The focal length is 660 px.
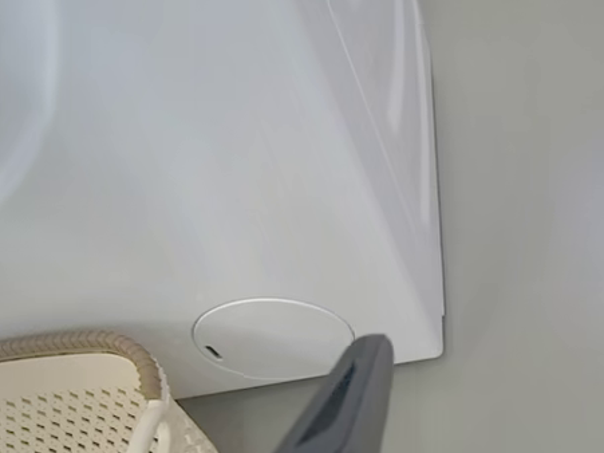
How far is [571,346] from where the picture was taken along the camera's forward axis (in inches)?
18.32

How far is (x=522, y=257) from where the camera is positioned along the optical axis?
53.6 cm

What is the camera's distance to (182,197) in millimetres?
380

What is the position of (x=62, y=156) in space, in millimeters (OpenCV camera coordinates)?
(-111, -34, 364)

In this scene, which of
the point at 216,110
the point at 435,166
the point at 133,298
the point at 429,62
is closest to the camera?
the point at 216,110

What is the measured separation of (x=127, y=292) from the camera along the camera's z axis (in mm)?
451

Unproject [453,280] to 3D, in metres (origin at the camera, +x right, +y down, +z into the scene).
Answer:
(0.128, 0.047, 0.550)

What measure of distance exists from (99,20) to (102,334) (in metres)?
0.23

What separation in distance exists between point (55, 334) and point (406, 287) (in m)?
0.23

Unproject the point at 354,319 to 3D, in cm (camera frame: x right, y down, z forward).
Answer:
(3.7, 6.5, 46.1)

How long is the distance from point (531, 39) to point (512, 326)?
0.38 metres

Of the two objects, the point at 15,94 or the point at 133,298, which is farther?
the point at 133,298

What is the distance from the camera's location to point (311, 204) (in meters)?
0.38

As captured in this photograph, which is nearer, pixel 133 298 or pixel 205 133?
pixel 205 133

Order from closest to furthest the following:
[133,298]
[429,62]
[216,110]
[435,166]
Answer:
[216,110], [133,298], [435,166], [429,62]

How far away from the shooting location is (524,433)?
0.44m

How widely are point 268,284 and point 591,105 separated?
0.39 meters

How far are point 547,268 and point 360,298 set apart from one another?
179mm

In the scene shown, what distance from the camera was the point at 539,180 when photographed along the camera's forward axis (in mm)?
584

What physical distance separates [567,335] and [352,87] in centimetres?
26.5

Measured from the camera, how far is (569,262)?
51.4cm

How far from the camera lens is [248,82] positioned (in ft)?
1.05
